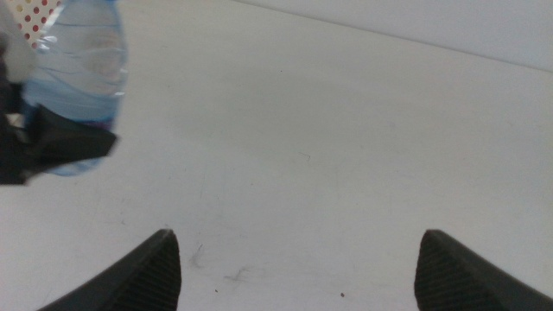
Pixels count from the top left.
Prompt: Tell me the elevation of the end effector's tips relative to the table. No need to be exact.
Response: Approx. 11 inches.

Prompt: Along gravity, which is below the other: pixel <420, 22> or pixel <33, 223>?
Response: Pixel <33, 223>.

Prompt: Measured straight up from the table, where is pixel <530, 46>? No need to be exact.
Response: Approx. 1 inch.

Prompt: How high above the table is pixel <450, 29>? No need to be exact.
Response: Approx. 1 inch.

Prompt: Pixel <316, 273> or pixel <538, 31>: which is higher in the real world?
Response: Pixel <538, 31>.

